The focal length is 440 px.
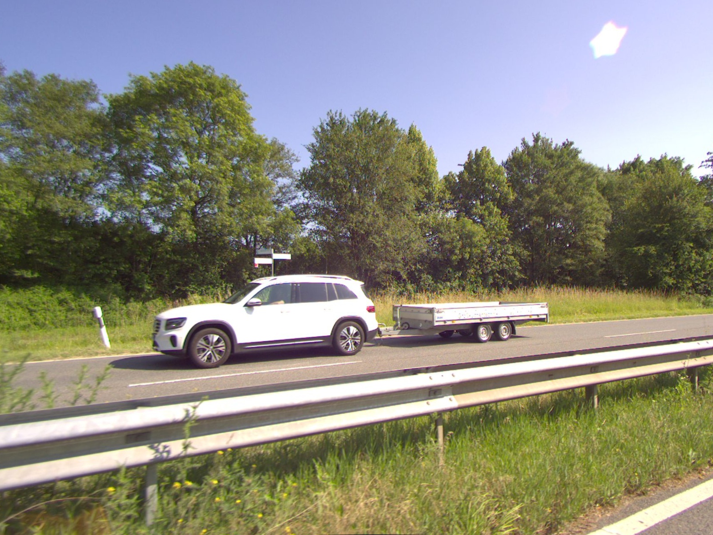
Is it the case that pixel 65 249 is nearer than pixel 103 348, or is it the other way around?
pixel 103 348

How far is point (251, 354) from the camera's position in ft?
31.7

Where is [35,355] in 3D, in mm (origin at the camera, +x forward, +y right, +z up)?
(9472, -6671, -1758)

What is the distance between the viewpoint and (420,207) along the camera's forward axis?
33.0 meters

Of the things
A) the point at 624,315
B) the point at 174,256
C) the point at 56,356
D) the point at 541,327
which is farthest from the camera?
the point at 174,256

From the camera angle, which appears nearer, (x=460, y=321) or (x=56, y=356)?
(x=56, y=356)

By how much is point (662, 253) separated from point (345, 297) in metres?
26.3

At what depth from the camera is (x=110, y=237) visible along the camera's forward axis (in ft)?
77.7

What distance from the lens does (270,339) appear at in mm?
8561

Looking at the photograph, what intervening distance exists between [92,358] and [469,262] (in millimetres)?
25621

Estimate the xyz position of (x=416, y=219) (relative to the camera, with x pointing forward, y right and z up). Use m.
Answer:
(31.36, 4.36, 3.32)

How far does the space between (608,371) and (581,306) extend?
19.0m

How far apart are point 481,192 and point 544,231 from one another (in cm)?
578

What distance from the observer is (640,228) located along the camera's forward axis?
91.2 feet

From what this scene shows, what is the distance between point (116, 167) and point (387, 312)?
2043cm

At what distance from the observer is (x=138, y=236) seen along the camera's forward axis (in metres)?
20.3

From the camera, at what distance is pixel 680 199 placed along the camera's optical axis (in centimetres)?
2695

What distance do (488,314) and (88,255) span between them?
63.1 ft

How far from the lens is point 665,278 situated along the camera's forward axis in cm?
2612

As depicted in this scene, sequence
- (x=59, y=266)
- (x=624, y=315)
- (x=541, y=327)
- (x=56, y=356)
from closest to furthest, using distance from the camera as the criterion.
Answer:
(x=56, y=356) < (x=541, y=327) < (x=624, y=315) < (x=59, y=266)

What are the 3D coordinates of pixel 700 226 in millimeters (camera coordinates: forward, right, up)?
(26506, 21532, 2451)

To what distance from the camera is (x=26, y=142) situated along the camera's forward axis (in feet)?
63.4

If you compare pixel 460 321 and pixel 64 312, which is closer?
pixel 460 321
